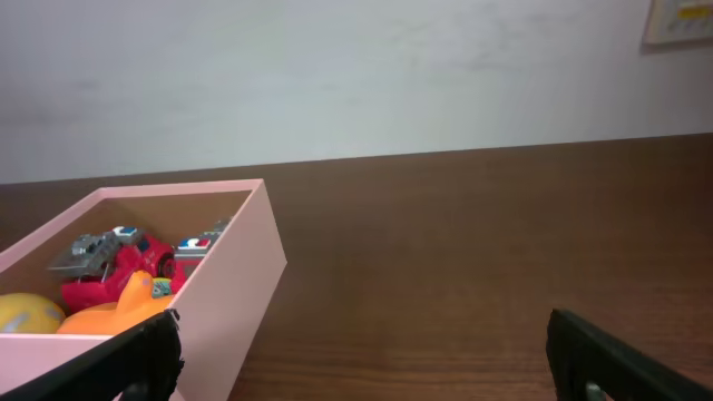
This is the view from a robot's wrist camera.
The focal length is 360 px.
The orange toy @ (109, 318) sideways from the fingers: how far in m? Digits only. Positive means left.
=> 0.192
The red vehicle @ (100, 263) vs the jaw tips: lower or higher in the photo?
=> higher
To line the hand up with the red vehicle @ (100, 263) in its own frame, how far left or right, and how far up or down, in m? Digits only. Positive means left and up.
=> (0.227, -0.114)
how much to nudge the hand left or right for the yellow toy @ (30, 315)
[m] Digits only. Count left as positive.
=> 0.230
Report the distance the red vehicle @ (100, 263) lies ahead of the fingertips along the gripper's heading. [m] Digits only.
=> 0.194
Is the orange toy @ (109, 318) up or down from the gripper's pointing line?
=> down
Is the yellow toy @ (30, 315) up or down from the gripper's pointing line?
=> down
